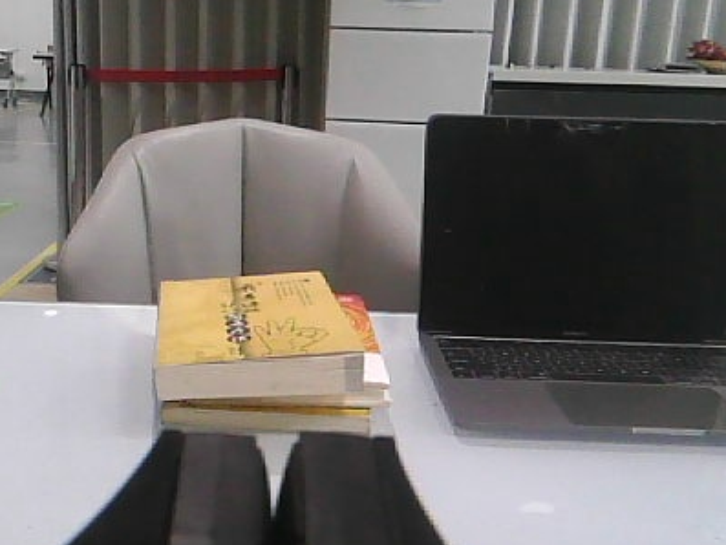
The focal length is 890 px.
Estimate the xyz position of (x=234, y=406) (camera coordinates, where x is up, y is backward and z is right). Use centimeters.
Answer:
(-9.8, -64.3, -9.3)

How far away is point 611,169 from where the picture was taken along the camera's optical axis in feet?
2.875

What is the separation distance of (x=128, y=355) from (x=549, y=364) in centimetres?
37.5

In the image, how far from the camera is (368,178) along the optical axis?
4.214 ft

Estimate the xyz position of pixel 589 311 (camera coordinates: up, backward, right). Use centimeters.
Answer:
(-3.8, -88.6, 21.6)

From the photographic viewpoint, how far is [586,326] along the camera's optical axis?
2.909 ft

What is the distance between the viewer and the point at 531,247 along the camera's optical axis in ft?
2.876

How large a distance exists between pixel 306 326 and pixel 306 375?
6.4 centimetres

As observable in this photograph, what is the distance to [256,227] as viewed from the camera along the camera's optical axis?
1.288m

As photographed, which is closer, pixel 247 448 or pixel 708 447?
pixel 247 448

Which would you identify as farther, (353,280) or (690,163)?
(353,280)

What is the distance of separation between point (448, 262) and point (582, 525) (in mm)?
362

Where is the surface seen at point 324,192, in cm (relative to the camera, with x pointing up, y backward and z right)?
(11.4, -128.6, -5.5)

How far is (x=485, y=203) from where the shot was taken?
34.21 inches

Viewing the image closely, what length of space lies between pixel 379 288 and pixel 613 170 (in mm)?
434

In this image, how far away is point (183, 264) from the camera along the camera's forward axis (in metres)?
1.231

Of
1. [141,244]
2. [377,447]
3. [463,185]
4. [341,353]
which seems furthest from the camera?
[141,244]

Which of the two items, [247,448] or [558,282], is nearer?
[247,448]

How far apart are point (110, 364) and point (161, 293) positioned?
7.8cm

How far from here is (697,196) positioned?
885 mm

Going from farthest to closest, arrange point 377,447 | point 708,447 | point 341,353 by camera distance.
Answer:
point 708,447
point 341,353
point 377,447

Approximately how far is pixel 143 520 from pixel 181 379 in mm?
534

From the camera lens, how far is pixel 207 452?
10.6cm
